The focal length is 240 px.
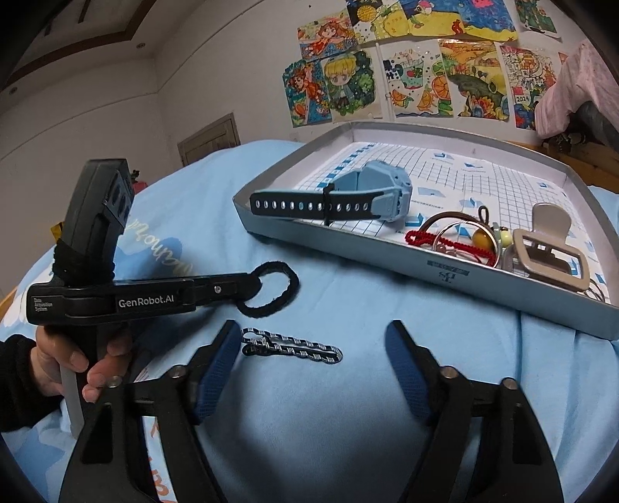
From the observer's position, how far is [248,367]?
0.117m

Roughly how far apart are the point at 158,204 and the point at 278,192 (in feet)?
0.778

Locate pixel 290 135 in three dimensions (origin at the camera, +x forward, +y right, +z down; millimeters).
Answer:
(1193, -121, -695)

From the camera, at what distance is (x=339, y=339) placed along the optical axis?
12.7cm

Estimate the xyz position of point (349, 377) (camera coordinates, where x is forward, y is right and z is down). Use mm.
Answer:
(104, 18, 56)

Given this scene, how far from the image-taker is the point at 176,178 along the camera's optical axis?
38.5cm

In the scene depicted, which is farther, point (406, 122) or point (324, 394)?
point (406, 122)

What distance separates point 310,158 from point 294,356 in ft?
0.783

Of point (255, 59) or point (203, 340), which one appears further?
point (255, 59)

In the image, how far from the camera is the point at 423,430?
0.075 m

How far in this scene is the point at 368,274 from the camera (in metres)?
0.159

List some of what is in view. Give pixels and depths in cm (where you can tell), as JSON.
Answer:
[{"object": "blue watch", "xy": [371, 193], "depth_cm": 14.4}, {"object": "red cord bracelet", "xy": [421, 238]}, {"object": "grey box lid", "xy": [387, 266], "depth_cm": 14.5}, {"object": "black-and-white chain bracelet", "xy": [293, 346]}, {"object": "beige hair clip", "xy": [549, 252]}]

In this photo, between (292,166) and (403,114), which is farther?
(403,114)

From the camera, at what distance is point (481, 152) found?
237 millimetres

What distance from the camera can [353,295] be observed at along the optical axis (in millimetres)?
149

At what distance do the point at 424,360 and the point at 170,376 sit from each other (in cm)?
9.2

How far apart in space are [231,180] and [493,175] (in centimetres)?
32.9

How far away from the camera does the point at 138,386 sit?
0.189ft
